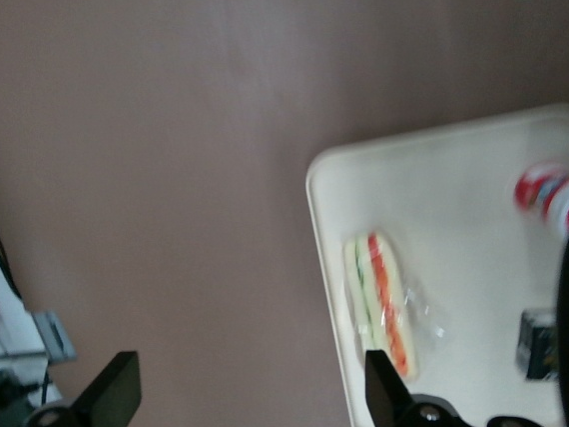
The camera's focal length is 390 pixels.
Relative to the camera, is point (491,107) farther off than point (124,358)? Return a boolean.

True

please estimate depth for point (312,231)
Measure in millimeters. Reply in plain English.

Point (312,231) sits 414 mm from the camera.

I want to know how far point (267,117) is from the camera. Measure in millimeters. Reply in plain English.

Point (267,117) sits 383 mm from the camera.

Guess how far point (546,371) is from the lens. Measure in millimeters. Reply in plain English.

As far as I can tell, point (546,371) is 410 mm from the camera.

At what distance from the camera does point (157,241) appear? Measure in millimeters. Reply in plain English.

Point (157,241) lies at roughly 435 mm from the camera.

